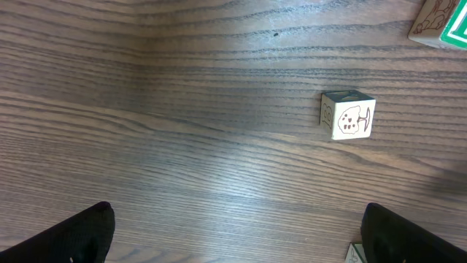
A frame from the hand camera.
the depth at the white block seen at <347, 106>? Tell me briefly.
Somewhere near 17.3 cm.
How far left/right must the TCP travel to sit in line with the white block seen at <347, 106>? Tell me briefly.
That's 8.3 cm right.
How far up or down in the gripper frame must the TCP shift to be aligned with the white block seen at <347, 106>? Tell me briefly.
Should be 1.3 cm up.
